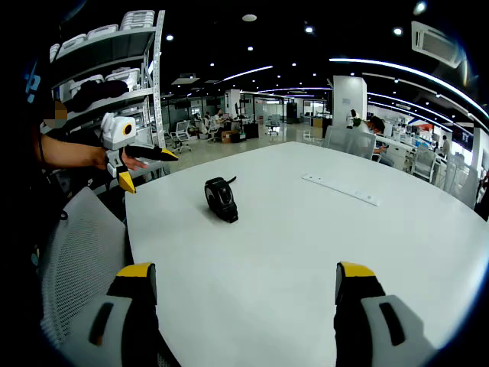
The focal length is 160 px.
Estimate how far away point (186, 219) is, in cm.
37.8
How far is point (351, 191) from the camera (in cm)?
46.4
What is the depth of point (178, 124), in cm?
422.8
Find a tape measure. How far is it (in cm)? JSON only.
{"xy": [220, 199], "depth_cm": 35.3}
